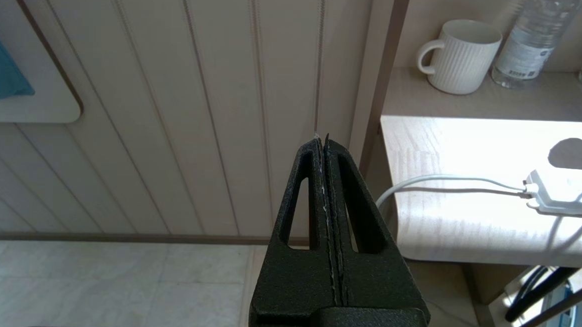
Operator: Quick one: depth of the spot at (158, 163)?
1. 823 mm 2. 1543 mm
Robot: 1. 823 mm
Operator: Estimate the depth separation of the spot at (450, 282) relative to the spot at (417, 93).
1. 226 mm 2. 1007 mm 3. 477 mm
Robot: 3. 477 mm
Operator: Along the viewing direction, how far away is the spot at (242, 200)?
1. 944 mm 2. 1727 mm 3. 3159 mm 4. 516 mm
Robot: 1. 944 mm
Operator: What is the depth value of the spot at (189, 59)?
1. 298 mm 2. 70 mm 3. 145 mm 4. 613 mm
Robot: 4. 613 mm
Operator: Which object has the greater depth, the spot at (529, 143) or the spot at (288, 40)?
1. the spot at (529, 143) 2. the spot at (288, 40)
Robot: 2. the spot at (288, 40)
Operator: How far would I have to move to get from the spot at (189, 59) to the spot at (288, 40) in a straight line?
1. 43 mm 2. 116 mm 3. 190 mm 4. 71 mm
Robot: 3. 190 mm
